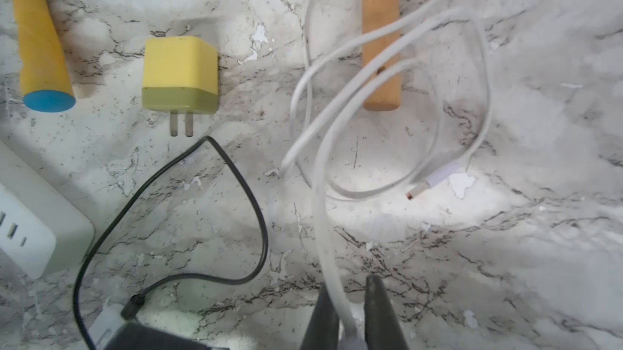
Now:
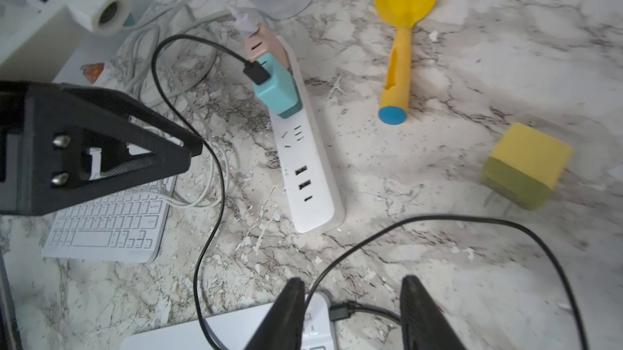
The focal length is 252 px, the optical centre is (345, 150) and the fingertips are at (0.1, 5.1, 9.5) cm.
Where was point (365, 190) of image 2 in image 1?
[96, 188]
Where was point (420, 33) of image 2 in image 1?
out of view
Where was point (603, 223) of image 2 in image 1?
[266, 86]
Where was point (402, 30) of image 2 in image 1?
out of view
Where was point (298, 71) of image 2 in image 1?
out of view
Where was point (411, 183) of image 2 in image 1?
[128, 153]
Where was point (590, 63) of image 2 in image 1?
out of view
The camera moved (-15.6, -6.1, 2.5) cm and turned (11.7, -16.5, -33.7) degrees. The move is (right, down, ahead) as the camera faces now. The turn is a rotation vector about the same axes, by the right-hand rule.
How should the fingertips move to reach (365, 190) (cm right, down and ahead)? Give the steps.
In image 1: (96, 188)
Lens distortion: small
With the camera's turn undone = (96, 188) rotated by (-11.7, 16.5, 33.7) degrees = (211, 126)
Parallax in x = 211 - 365 = -154 px
Pixels from centre = 211 - 345 = -134 px
Depth = (focal length × move right - pixels from centre × move ahead) / parallax = (252 × (-15.6) - (-134) × 2.5) / (-154) = (-3931.2 - (-335)) / (-154) = -3596.2 / (-154) = 23.4 cm
Right of the camera ≈ 1.8 cm
Down from the camera ≈ 3.5 cm
Offset = (right, down, depth) - fingertips = (1.8, 3.5, 23.4) - (0.1, 5.1, 9.5) = (1.7, -1.6, 13.9) cm
Between the fingers? no
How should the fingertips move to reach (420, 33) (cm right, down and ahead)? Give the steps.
In image 1: out of view, so can't triangulate
Estimated depth ≈ 26.6 cm
Right of the camera ≈ 7.9 cm
Down from the camera ≈ -11.5 cm
Offset = (right, down, depth) - fingertips = (7.9, -11.5, 26.6) - (0.1, 5.1, 9.5) = (7.8, -16.6, 17.1) cm
Between the fingers? no
